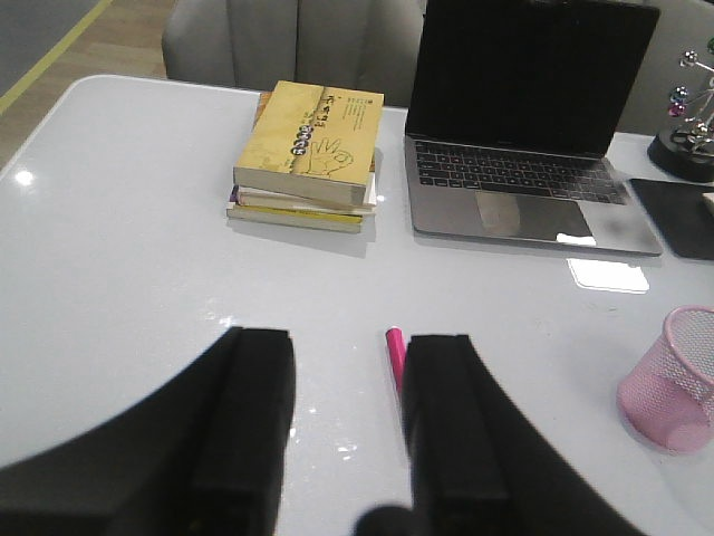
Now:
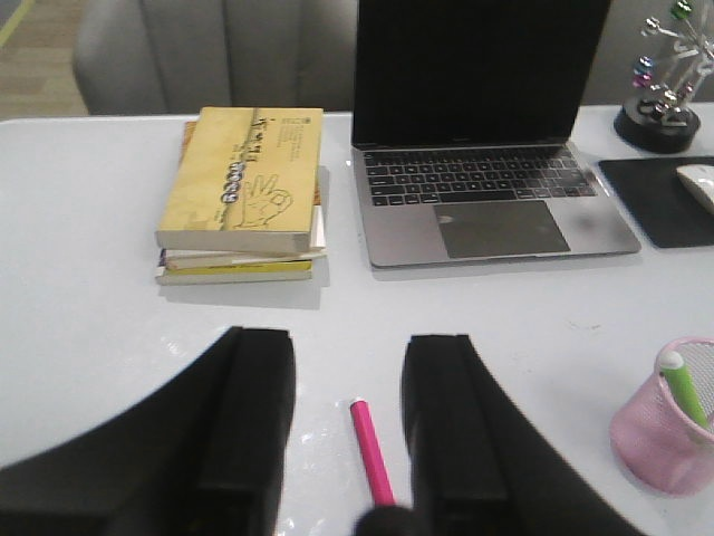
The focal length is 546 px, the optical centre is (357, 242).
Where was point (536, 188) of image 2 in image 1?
[570, 190]
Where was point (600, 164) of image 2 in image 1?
[632, 181]
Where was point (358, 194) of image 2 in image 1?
[407, 173]
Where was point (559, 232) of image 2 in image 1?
[588, 229]
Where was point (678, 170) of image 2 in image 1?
[704, 195]
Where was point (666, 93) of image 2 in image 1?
[699, 125]
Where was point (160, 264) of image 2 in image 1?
[230, 199]
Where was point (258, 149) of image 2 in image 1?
[325, 118]
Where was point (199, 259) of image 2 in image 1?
[264, 200]
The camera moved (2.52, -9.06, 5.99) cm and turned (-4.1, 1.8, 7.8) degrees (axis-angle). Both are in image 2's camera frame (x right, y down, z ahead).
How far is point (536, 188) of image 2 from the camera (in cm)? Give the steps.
Match in image 1: (570, 190)
Lens distortion: small
Corrected for the turn = (570, 190) rotated by (4.1, -1.8, -7.8) degrees = (541, 124)
Parallax in y = 124 - 188 = -64 px
Pixels from centre = 124 - 242 = -118 px
Depth = (focal length * move down - pixels from centre * move ahead) / parallax = (546 * (-9.06) - (-118) * 5.99) / (-64) = (-4946.76 - (-706.82)) / (-64) = -4239.94 / (-64) = 66.2 cm
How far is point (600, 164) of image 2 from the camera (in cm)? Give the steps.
Match in image 1: (632, 181)
Lens distortion: small
Corrected for the turn = (632, 181) rotated by (4.1, -1.8, -7.8) degrees = (601, 107)
Parallax in y = 107 - 164 = -57 px
Pixels from centre = 107 - 242 = -135 px
Depth = (focal length * move down - pixels from centre * move ahead) / parallax = (546 * (-9.06) - (-135) * 5.99) / (-57) = (-4946.76 - (-808.65)) / (-57) = -4138.11 / (-57) = 72.6 cm
